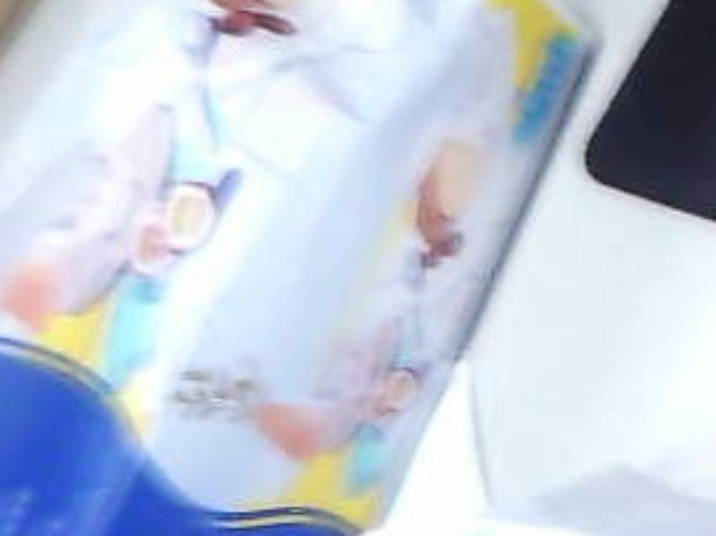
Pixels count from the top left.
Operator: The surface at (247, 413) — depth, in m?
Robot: 0.210 m
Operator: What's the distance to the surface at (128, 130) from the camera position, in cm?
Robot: 22.0 cm
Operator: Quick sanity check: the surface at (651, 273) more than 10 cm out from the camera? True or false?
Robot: true
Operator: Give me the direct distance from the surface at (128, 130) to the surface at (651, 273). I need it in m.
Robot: 0.098 m
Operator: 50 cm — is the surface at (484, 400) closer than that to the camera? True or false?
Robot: true
